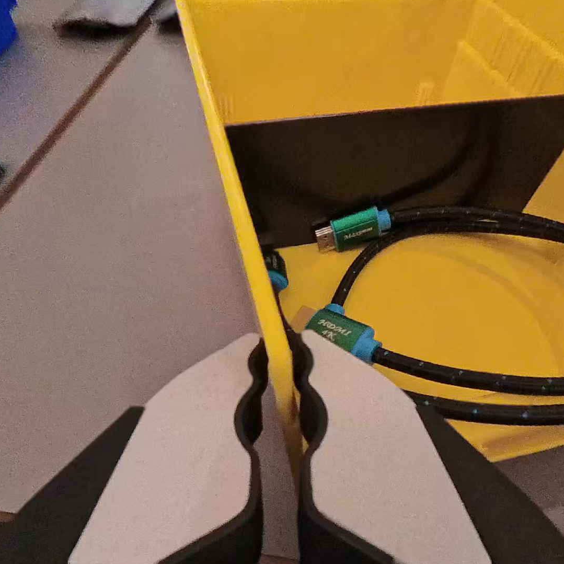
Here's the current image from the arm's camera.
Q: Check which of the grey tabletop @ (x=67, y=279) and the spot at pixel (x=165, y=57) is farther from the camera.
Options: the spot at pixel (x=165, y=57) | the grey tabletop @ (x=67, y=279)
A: the spot at pixel (x=165, y=57)
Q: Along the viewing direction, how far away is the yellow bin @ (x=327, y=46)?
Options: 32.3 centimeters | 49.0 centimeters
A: 32.3 centimeters
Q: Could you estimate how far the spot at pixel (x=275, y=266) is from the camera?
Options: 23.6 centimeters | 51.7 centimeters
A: 23.6 centimeters
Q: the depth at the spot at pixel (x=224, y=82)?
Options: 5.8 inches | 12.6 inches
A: 12.6 inches
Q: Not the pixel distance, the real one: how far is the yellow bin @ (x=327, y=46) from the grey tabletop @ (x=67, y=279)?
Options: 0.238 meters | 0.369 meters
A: 0.238 meters
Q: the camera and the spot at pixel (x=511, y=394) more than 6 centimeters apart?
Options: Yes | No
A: Yes
